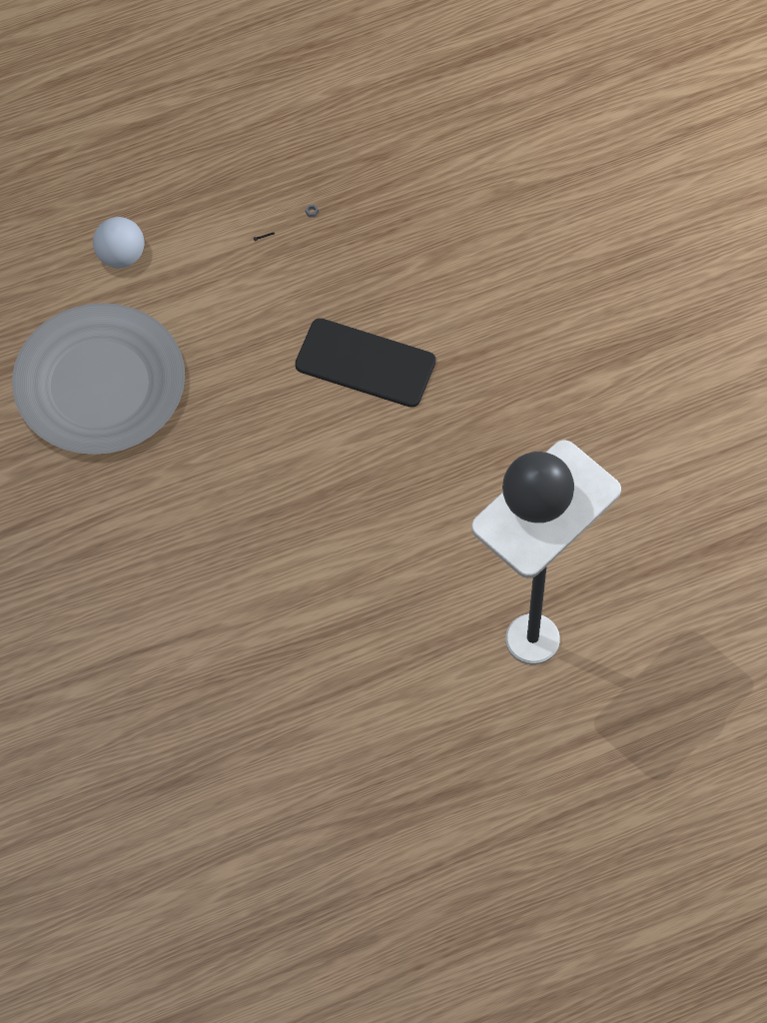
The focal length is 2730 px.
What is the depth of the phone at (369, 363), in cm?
302.2
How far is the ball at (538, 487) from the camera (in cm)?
249.9
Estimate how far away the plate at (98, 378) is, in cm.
296.8
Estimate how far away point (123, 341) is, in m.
3.00
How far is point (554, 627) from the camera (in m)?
2.84
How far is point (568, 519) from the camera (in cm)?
255.7
